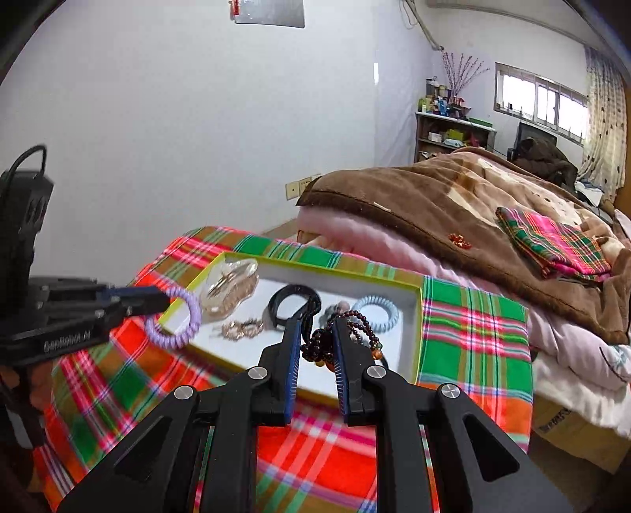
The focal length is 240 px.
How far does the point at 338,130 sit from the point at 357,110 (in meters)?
0.23

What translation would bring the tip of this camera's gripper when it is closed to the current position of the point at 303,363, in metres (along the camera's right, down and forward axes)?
(-0.011, 0.063, 0.103)

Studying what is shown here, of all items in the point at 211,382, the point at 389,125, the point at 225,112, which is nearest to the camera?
the point at 211,382

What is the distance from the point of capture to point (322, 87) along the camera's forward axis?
3.481 feet

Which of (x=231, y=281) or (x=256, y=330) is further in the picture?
(x=231, y=281)

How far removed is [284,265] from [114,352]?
27.6 cm

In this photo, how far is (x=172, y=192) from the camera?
2.719ft

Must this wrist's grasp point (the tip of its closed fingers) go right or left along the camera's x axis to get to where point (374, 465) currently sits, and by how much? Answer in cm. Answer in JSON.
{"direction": "right", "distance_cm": 5.0}

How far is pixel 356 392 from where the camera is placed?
7.3 cm

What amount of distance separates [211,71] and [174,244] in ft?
2.55

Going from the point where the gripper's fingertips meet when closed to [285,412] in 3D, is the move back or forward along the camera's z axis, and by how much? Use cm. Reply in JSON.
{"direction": "back", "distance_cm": 6.3}

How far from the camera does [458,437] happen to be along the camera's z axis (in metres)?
0.04

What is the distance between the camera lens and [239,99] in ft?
2.70

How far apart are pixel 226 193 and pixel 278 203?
306 mm

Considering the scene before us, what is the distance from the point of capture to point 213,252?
399 mm

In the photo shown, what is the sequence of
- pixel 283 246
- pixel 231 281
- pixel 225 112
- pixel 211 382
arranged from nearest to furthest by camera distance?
pixel 211 382
pixel 231 281
pixel 283 246
pixel 225 112

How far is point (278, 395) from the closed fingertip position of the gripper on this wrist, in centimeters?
5.9

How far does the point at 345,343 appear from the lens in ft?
0.32

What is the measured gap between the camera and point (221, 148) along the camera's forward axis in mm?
892

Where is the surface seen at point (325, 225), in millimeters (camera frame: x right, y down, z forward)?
(27, -87, 522)

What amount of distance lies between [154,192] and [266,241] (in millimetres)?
695

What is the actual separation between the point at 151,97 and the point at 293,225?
101.3 cm

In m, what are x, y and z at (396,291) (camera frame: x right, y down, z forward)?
(0.099, 0.031, 0.278)

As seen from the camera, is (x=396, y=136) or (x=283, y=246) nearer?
(x=283, y=246)

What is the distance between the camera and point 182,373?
22.2 centimetres

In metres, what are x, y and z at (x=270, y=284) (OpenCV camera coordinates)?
(-0.059, 0.026, 0.330)

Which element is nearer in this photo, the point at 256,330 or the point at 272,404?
the point at 272,404
